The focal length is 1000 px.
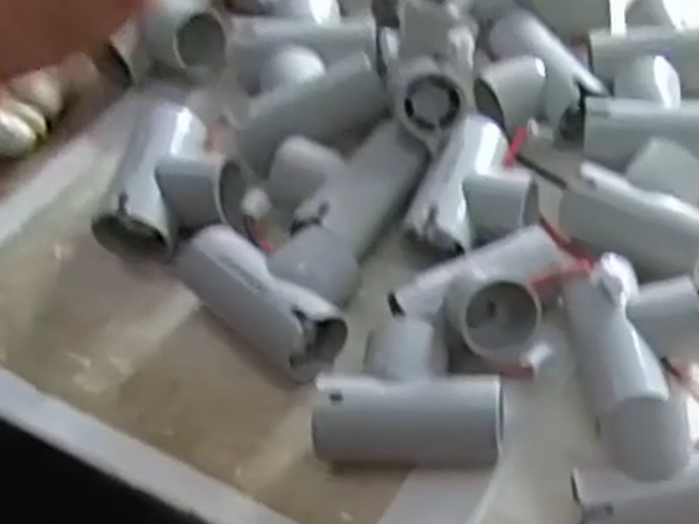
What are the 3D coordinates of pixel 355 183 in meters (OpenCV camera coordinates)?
(0.006, -0.035, 0.491)

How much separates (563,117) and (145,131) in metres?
0.203

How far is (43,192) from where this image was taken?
0.570 meters

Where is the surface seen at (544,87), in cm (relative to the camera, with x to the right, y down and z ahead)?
(10.0, -8.9, 51.8)

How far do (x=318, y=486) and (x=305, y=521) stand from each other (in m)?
0.017

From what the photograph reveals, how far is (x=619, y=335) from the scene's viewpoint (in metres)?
0.408

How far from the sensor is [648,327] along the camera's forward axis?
1.339 ft

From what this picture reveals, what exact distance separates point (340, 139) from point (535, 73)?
4.01 inches

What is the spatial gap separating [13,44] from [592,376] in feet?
0.787

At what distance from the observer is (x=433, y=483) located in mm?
411

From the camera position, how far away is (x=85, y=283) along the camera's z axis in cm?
51.8

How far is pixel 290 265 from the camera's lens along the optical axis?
1.537 feet

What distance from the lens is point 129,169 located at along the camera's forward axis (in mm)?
528

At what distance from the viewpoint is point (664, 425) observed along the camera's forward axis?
36.7 cm

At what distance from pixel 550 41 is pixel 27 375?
294 mm

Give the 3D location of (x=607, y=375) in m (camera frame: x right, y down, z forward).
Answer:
(0.107, 0.047, 0.407)

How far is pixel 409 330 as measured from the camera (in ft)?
1.400
